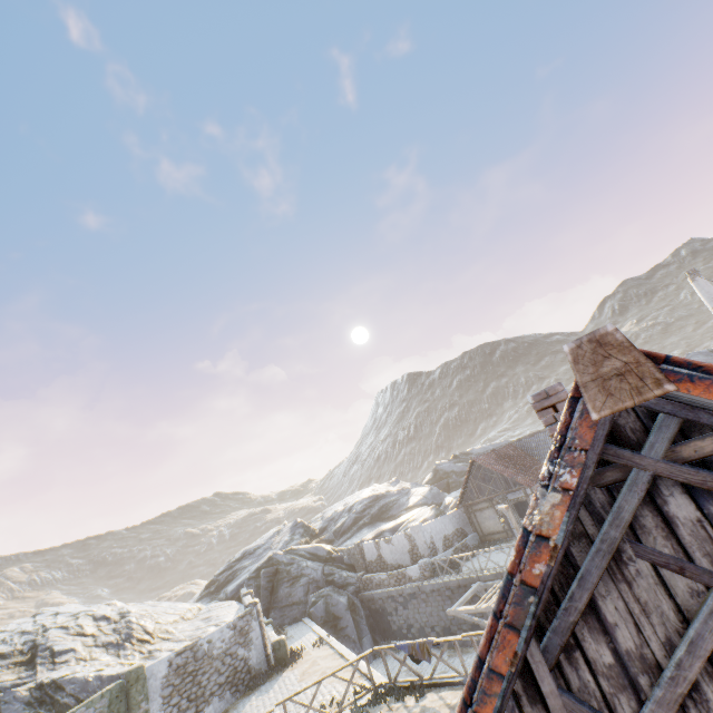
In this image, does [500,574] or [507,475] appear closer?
[500,574]

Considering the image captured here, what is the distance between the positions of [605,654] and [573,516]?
0.68 meters

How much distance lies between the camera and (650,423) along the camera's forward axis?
1867 millimetres

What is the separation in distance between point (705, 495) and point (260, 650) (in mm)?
22277

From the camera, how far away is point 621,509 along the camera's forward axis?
187 cm

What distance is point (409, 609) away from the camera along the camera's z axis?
23.3 m

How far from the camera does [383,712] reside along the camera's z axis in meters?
10.9

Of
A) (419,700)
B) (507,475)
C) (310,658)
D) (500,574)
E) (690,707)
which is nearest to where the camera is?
(690,707)

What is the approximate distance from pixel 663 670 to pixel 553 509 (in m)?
1.13

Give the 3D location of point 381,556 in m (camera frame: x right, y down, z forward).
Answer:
(1.87, 14.94, 26.64)

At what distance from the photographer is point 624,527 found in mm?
1845

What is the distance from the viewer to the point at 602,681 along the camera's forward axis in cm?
185

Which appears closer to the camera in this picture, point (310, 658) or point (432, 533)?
point (310, 658)

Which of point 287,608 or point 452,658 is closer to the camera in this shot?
point 452,658

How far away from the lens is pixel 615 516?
1874 mm

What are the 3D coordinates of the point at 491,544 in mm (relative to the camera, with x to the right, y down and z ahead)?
(9581, 13287, 25234)

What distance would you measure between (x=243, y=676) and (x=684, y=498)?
21.8 meters

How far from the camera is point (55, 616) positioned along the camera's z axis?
22.4m

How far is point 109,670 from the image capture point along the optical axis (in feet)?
51.0

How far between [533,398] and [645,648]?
4141 millimetres

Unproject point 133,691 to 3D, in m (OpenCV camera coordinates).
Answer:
(-8.43, 12.64, 13.46)

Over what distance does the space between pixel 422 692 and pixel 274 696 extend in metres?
7.55

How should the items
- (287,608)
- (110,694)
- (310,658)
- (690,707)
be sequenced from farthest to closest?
(287,608) → (310,658) → (110,694) → (690,707)
